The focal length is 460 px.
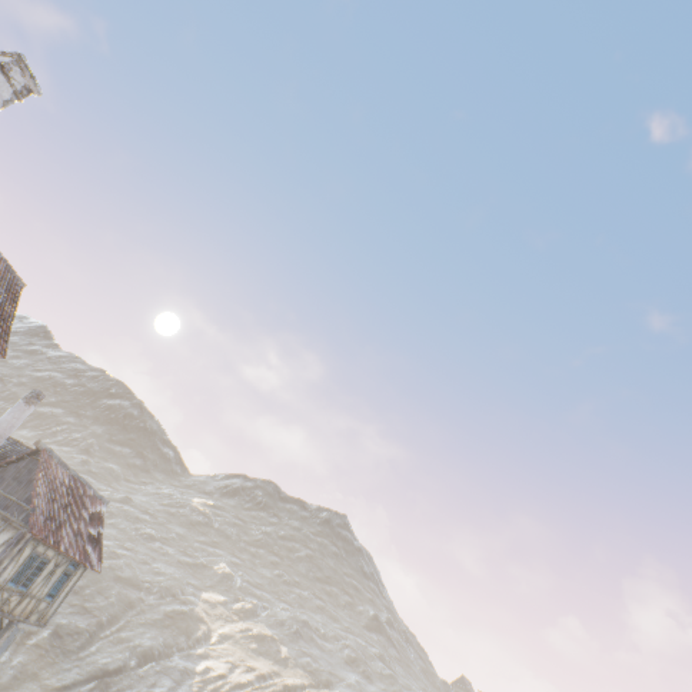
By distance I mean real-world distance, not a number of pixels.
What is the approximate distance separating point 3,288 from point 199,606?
55.6m

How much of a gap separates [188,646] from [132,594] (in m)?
9.37

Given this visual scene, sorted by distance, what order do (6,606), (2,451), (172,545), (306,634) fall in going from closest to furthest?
(6,606) → (2,451) → (306,634) → (172,545)

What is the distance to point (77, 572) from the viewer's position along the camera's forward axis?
23.4 m

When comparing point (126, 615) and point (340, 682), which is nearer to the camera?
point (126, 615)

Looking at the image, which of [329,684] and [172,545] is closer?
[329,684]

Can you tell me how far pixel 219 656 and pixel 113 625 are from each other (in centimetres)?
1170

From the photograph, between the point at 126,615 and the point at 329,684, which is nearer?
the point at 126,615

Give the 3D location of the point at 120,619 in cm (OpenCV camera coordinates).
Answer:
(-2372, 2855, 4873)

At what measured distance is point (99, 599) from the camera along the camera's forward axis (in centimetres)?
4933

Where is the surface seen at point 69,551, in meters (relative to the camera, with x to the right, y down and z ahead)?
(-12.95, 9.51, 21.47)

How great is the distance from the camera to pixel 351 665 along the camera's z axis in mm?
67930

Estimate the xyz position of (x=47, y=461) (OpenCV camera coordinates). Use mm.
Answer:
(-13703, 5216, 20873)

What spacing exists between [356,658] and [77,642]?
141ft

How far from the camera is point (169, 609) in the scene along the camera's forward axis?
179ft

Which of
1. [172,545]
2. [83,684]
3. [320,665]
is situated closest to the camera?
[83,684]

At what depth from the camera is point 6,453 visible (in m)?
23.0

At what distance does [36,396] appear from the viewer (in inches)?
886

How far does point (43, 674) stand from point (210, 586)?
1355 inches

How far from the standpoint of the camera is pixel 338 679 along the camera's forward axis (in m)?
59.7

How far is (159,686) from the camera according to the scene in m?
41.1

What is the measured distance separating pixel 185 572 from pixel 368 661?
31.5 meters

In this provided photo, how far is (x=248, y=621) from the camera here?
63.9m
